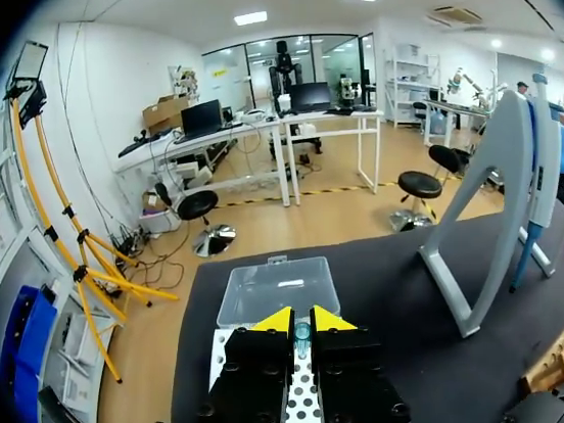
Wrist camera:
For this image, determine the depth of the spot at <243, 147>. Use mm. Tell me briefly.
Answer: The camera is separated from the spot at <243, 147> by 3638 millimetres.
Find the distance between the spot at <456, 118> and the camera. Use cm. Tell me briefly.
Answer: In this image, the depth of the spot at <456, 118> is roughly 345.5 centimetres.
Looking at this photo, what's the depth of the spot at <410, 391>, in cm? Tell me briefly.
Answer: From the lens, the spot at <410, 391> is about 14.1 centimetres away.
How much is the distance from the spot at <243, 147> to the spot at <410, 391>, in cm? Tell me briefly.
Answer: Between the spot at <243, 147> and the spot at <410, 391>, the distance is 382.1 centimetres.
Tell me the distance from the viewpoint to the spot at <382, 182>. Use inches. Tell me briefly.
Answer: The estimated depth of the spot at <382, 182> from the camera is 77.9 inches.
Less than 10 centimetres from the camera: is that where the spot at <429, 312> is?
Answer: no
